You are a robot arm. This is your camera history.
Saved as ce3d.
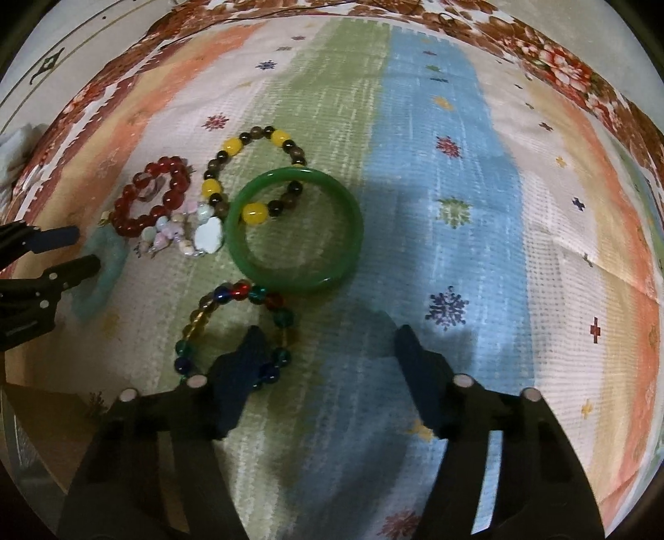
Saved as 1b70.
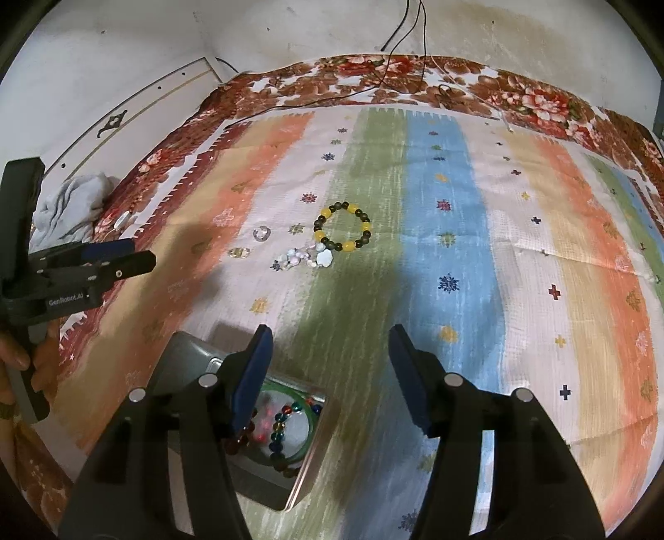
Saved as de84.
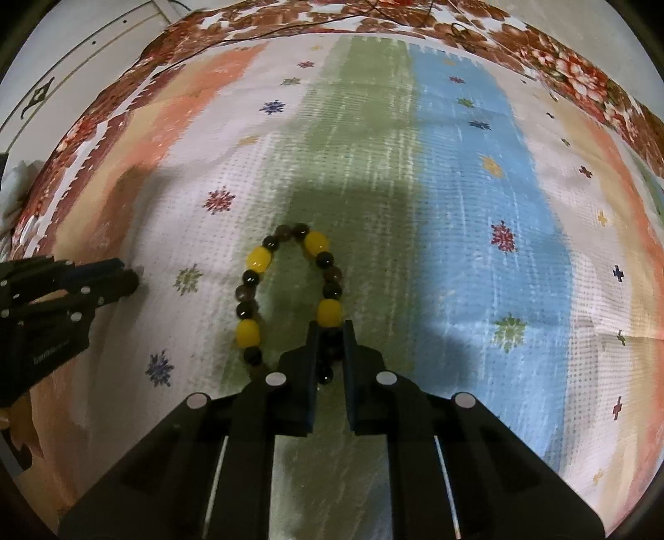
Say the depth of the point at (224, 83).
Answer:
It's about 23.8 centimeters away.
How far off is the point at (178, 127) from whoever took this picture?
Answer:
20.6 centimeters, roughly.
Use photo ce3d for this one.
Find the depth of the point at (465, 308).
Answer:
Maybe 12.0 centimeters.
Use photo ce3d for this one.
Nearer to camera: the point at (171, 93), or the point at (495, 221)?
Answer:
Going with the point at (495, 221).
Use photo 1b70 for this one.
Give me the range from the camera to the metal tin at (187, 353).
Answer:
It's roughly 19.5 centimeters from the lens.
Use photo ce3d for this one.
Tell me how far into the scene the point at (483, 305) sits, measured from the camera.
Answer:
It's 12.0 centimeters away.
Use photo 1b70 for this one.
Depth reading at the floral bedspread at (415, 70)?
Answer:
I'd say 63.6 centimeters.
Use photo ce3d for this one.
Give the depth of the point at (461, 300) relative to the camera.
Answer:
Roughly 12.1 centimeters.
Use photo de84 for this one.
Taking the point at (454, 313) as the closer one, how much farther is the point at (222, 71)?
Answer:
I'd say 13.8 centimeters.
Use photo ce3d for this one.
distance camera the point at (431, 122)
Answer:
The camera is 17.2 centimeters from the point at (431, 122).
